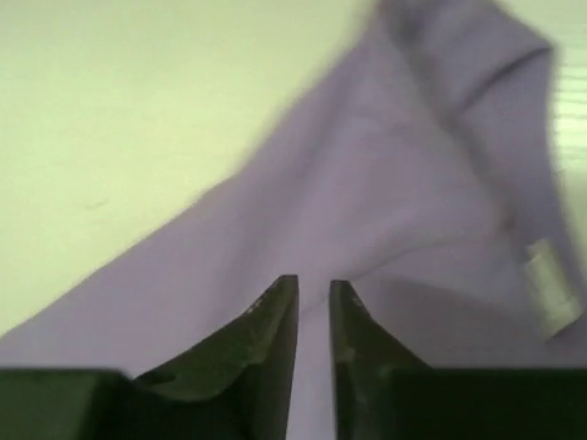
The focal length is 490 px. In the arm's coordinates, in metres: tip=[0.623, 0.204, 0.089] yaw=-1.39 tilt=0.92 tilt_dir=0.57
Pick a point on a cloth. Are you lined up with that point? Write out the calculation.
Cloth: at (403, 183)
Spot straight below the gripper: (378, 270)
Error right in the image ~ 0.010 m
Error up in the image ~ 0.034 m
Image right, in the arm's axes = (cos(yaw), sin(yaw)) = (cos(-1.39), sin(-1.39)) = (0.180, -0.984)
Image up, in the arm's axes = (-sin(yaw), cos(yaw)) = (0.984, 0.180)
Move = error right * image right + error up * image up = 0.010 * (0.180, -0.984) + 0.034 * (0.984, 0.180) = (0.035, -0.004) m
New position = tip + move = (0.623, 0.204) + (0.035, -0.004) = (0.658, 0.200) m
Length of the move = sqrt(0.035**2 + (-0.004)**2) = 0.035 m
Lined up (within 0.02 m)? 0.035 >= 0.02, so no
